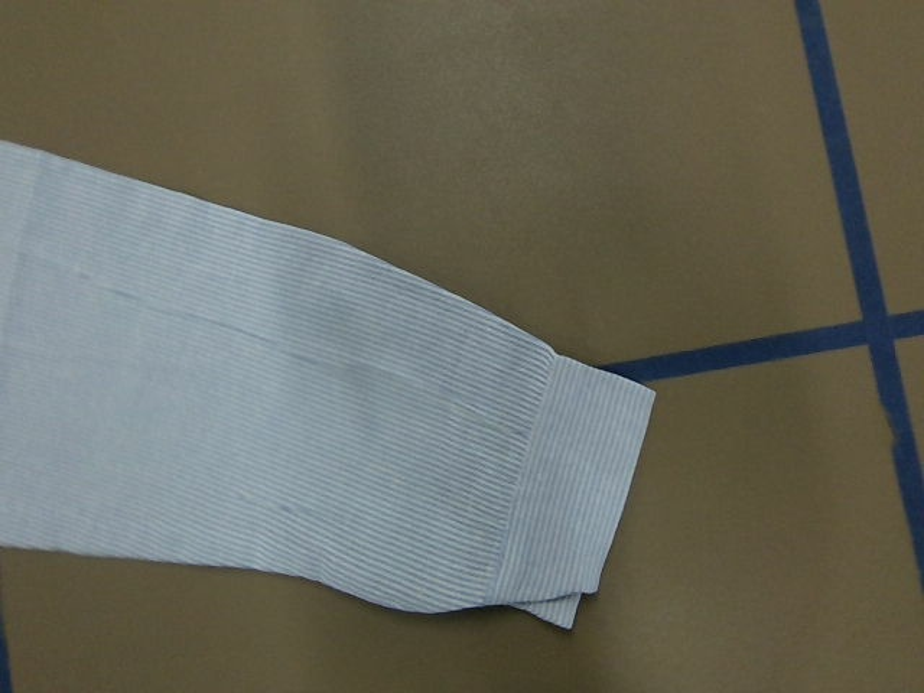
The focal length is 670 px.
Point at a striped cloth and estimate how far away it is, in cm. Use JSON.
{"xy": [236, 390], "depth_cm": 29.7}
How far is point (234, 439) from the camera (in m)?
0.29
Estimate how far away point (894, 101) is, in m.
0.27
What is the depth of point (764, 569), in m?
0.27
